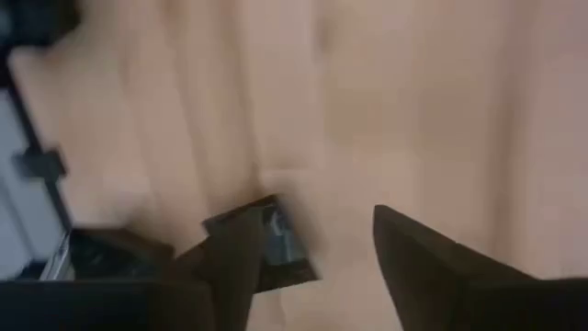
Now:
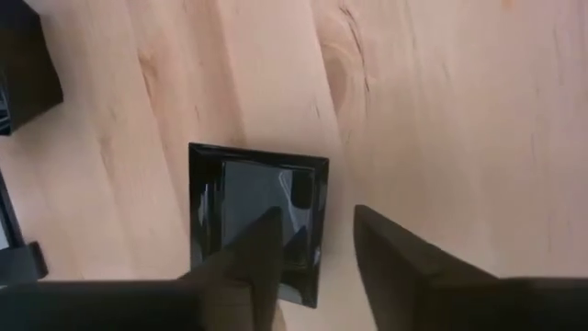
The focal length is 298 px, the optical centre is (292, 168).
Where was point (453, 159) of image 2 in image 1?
[399, 107]
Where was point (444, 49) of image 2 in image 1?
[405, 24]
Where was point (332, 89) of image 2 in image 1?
[320, 43]
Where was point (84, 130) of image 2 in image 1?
[104, 51]
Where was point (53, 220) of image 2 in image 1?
[72, 129]
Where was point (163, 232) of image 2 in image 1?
[175, 145]
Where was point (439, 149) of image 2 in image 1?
[391, 98]
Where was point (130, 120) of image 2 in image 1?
[148, 48]
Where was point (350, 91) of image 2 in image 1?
[334, 47]
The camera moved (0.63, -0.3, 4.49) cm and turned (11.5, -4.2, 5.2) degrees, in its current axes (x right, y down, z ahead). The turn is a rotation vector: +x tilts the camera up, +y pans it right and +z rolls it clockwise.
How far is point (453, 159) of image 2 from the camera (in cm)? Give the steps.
Same point in image 1: (399, 107)
Lens distortion: small
Without the rotation = (399, 107) rotated by (-11.5, 4.2, -5.2) degrees = (418, 156)
Shift in x = 418 - 453 = -35 px
Pixels from centre = 418 - 292 = 126 px
Depth = (focal length * move right - pixels from centre * move ahead) / shift = (298 * 0.63 - 126 * 4.49) / (-35) = (187.74 - 565.74) / (-35) = -378 / (-35) = 10.8 cm
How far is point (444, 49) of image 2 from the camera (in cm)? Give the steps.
Same point in image 1: (405, 24)
Lens distortion: small
Without the rotation = (405, 24) rotated by (-11.5, 4.2, -5.2) degrees = (411, 79)
Shift in x = 411 - 444 = -33 px
Pixels from centre = 411 - 292 = 119 px
Depth = (focal length * move right - pixels from centre * move ahead) / shift = (298 * 0.63 - 119 * 4.49) / (-33) = (187.74 - 534.31) / (-33) = -346.57 / (-33) = 10.5 cm
